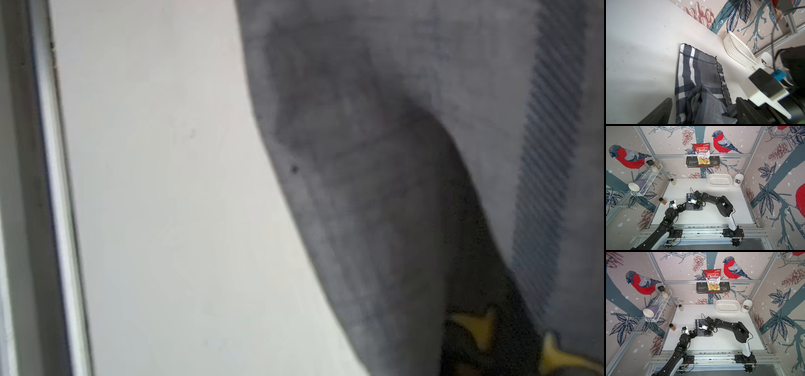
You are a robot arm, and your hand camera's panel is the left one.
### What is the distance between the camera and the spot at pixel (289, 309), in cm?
17.0 cm

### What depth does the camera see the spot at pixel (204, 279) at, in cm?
18.8 cm

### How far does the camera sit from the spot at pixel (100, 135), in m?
0.209 m

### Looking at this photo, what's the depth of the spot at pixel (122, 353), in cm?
21.2 cm

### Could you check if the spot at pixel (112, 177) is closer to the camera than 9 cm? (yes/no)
no

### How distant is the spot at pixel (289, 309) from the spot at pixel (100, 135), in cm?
10.0 cm

